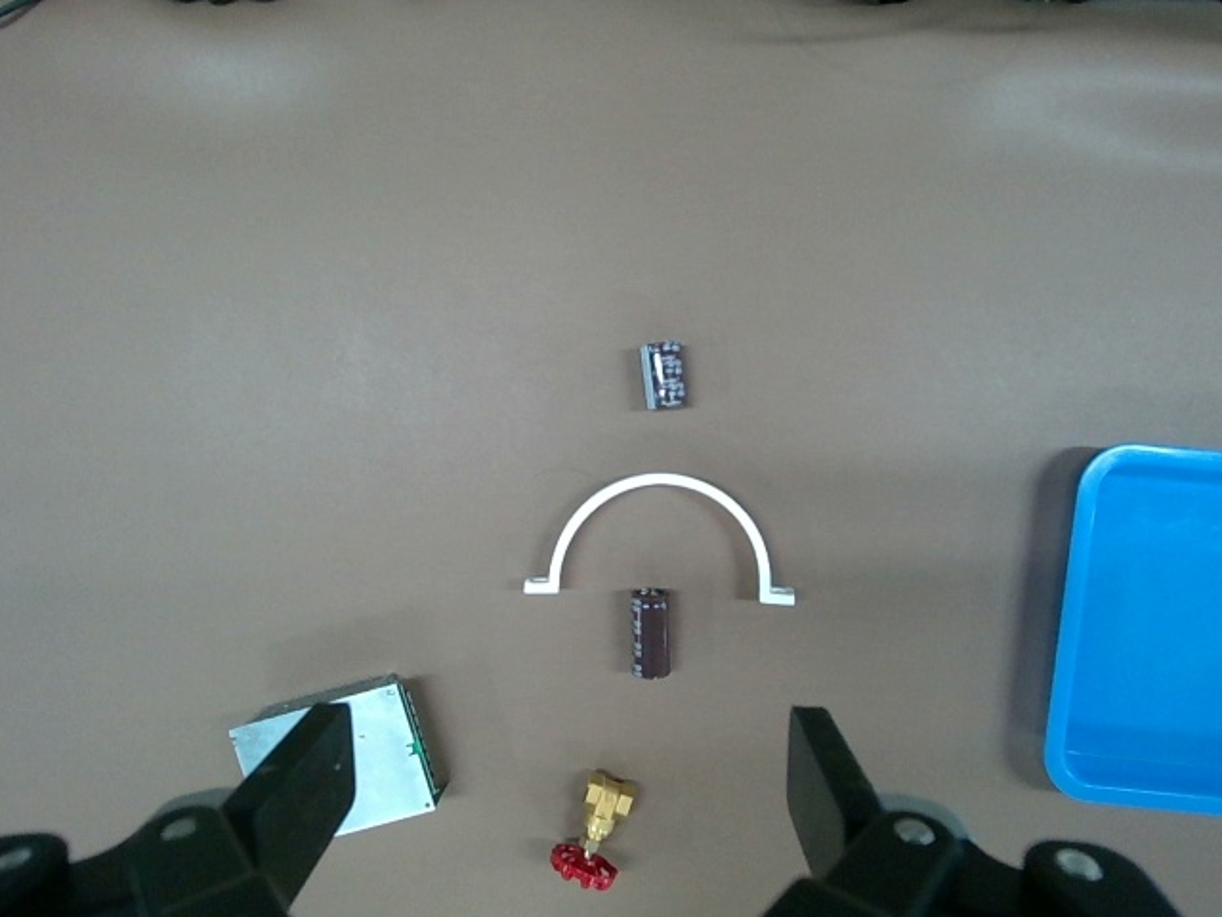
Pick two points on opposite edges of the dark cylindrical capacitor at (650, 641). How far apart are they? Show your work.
Actual span ≈ 6.6 cm
Endpoints: (649, 588), (652, 678)
Span in pixels = √((652 − 649)² + (678 − 588)²) = 90 px
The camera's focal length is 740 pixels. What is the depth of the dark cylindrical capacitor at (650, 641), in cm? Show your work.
Distance from the camera = focal length × actual span / span in pixels = 740 × 6.6 / 90 = 54.3 cm
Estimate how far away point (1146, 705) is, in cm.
56.1
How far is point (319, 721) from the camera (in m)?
0.139
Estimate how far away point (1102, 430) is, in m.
0.552
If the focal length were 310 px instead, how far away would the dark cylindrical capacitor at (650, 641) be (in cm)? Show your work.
Distance from the camera = focal length × actual span / span in pixels = 310 × 6.6 / 90 = 22.7 cm
